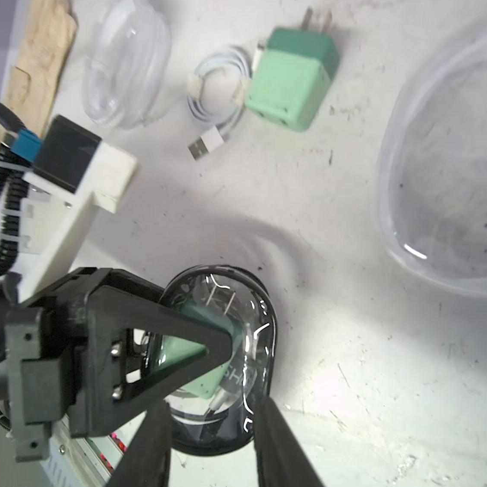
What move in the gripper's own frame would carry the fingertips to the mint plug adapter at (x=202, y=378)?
left by 0.2 in; down by 2.1 in; forward by 2.3 in
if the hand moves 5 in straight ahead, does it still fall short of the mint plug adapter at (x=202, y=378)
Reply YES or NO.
NO
